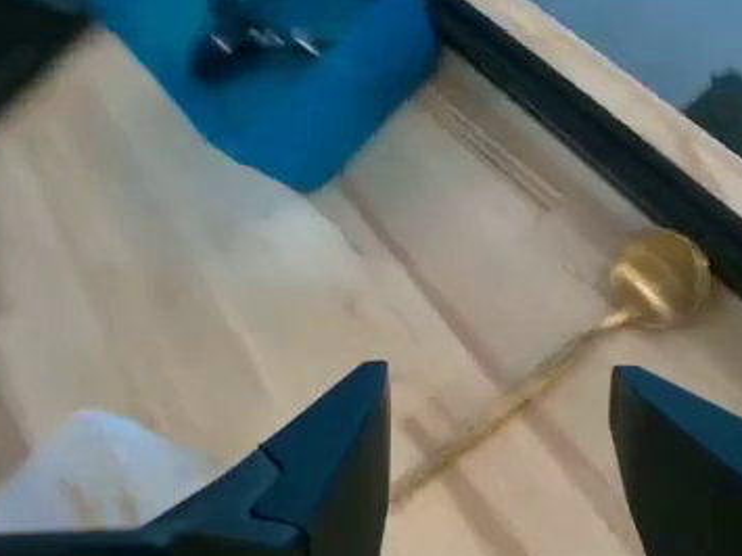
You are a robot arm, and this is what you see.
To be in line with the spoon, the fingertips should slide 0.07 meters right.
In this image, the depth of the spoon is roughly 0.27 meters.
